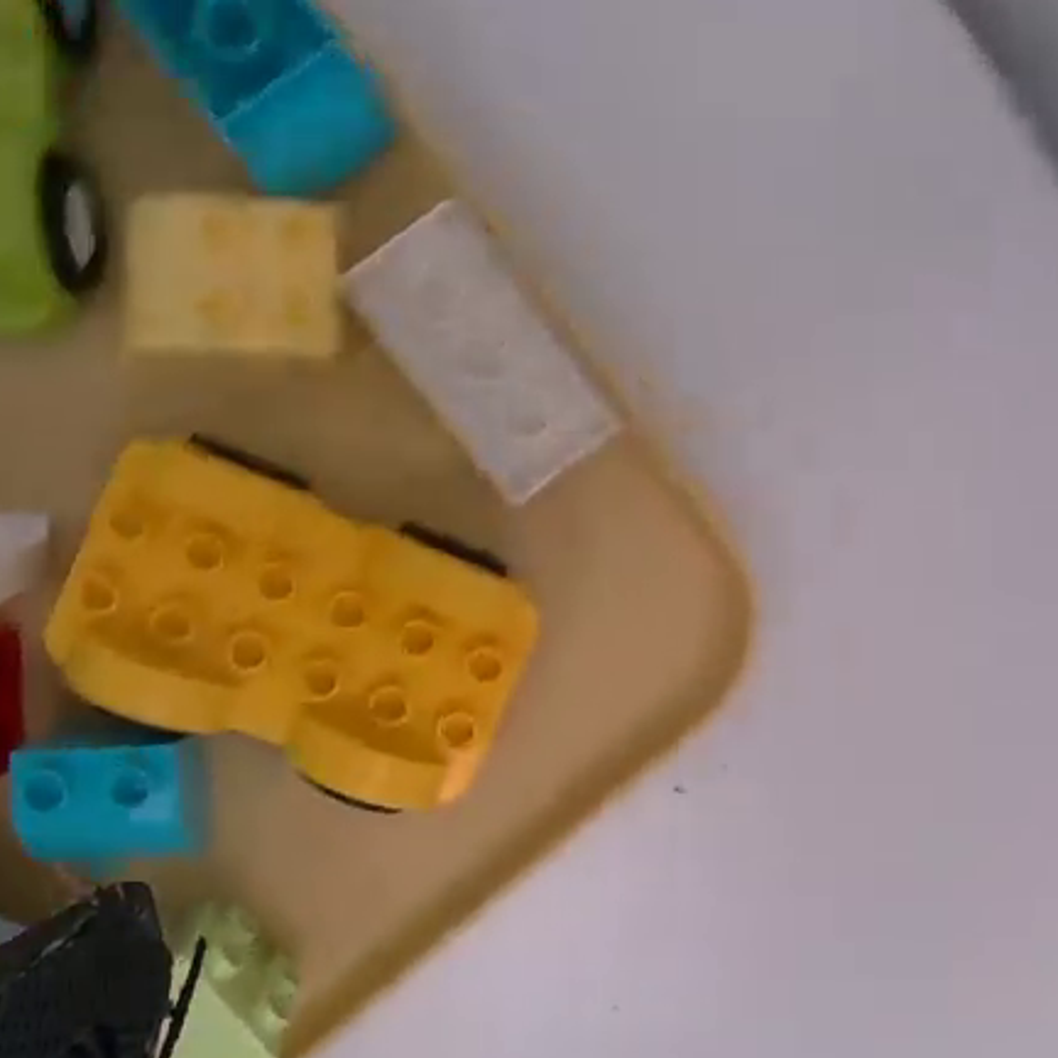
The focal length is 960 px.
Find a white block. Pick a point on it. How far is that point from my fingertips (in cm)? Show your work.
Where the fingertips would meet: at (626, 943), depth ≈ 9.5 cm
White block: at (483, 351), depth ≈ 22.2 cm
Ahead = object depth - fingertip depth = 22.2 - 9.5 = 12.7 cm
Right of the fingertips ≈ -3.2 cm
Down from the fingertips ≈ -9.1 cm
Distance = sqrt(ahead^2 + right^2 + down^2) = sqrt(12.7^2 + (-3.2)^2 + (-9.1)^2) = 15.9 cm
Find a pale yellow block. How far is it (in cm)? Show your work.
Position in the image: (233, 275)
Opposite edges: (125, 274), (338, 279)
Apparent size = sqrt((338 - 125)^2 + (279 - 274)^2) = 213 px
True size ≈ 4.6 cm
Distance from the camera = focal length * true size / apparent size = 960 * 4.6 / 213 = 20.7 cm
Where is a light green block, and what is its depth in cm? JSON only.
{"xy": [233, 1005], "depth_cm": 20.8}
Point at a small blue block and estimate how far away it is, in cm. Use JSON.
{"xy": [111, 799], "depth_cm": 19.4}
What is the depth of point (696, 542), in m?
0.243
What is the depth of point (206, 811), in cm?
22.3
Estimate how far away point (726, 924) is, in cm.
25.8
